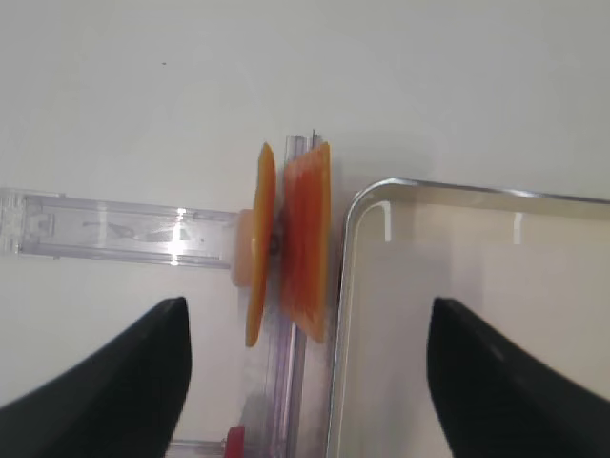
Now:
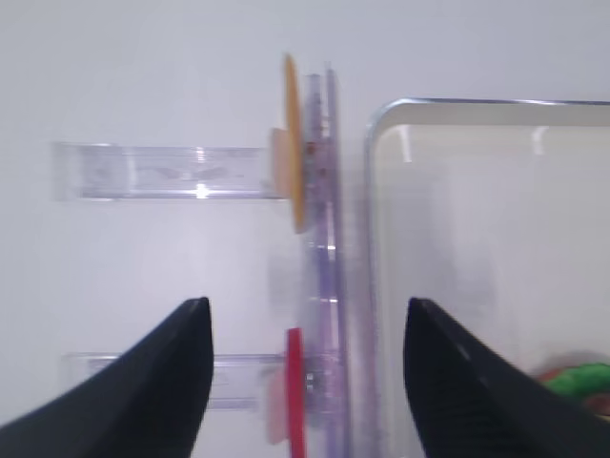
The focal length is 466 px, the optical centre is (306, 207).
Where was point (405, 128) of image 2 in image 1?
[389, 204]
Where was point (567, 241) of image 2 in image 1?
[544, 341]
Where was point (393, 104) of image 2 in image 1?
[379, 183]
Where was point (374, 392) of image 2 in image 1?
out of view
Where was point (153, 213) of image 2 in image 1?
[100, 275]
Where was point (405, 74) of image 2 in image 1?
[392, 146]
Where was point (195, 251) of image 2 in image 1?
hidden
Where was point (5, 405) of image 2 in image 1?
out of view
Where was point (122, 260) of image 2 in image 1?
[59, 327]
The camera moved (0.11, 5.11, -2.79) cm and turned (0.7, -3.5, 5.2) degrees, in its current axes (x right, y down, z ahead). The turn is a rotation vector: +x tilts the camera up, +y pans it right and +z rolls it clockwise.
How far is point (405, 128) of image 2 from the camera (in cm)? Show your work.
Match in image 1: (389, 204)
Lens distortion: small
Corrected for the turn = (389, 204) rotated by (-0.7, 3.5, -5.2) degrees = (418, 201)
Parallax in y = 201 - 128 = 73 px
Pixels from centre = 201 - 207 = -6 px
Depth = (focal length * move down - pixels from centre * move ahead) / parallax = (466 * 5.11 - (-6) * (-2.79)) / 73 = (2381.26 - 16.74) / 73 = 2364.52 / 73 = 32.4 cm
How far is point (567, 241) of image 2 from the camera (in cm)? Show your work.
Match in image 1: (544, 341)
Lens distortion: small
Corrected for the turn = (544, 341) rotated by (-0.7, 3.5, -5.2) degrees = (594, 328)
Parallax in y = 328 - 241 = 87 px
Pixels from centre = 328 - 207 = 121 px
Depth = (focal length * move down - pixels from centre * move ahead) / parallax = (466 * 5.11 - 121 * (-2.79)) / 87 = (2381.26 - (-337.59)) / 87 = 2718.85 / 87 = 31.3 cm
